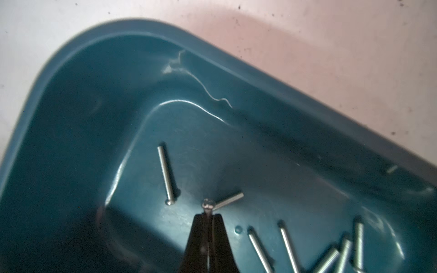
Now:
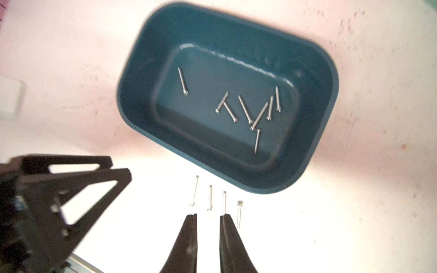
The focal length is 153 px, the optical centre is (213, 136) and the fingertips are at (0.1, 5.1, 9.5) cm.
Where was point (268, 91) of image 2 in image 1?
[338, 225]
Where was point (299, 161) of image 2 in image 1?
out of view
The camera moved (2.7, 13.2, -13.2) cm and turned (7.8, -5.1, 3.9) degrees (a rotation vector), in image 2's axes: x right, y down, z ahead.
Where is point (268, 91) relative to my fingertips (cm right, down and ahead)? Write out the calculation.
In image 1: (338, 225)
Lens distortion: small
Corrected for the turn = (338, 225) rotated by (-7.8, 5.1, -3.9) degrees = (385, 254)
Disparity in y = 254 - 91 = 163 px
Pixels from centre = 254 - 136 = 118 px
Depth = (focal length * move down - pixels from centre * move ahead) / disparity = (153 * 13.2 - 118 * (-13.2)) / 163 = (2019.6 - (-1557.6)) / 163 = 3577.2 / 163 = 21.9 cm
Right of the camera ~ 7.9 cm
Down from the camera ~ -5.9 cm
Offset = (right, down, depth) - fingertips = (7.9, -5.9, 21.9) - (0.1, 5.1, 9.5) = (7.8, -11.0, 12.4) cm
Between the fingers? no
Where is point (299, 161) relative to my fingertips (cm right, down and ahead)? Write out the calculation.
In image 1: out of view, so can't triangulate
Depth ~ 16.3 cm
Right of the camera ~ 9.2 cm
Down from the camera ~ 2.5 cm
Offset = (right, down, depth) - fingertips = (9.2, 2.5, 16.3) - (0.1, 5.1, 9.5) = (9.1, -2.6, 6.8) cm
Between the fingers? no
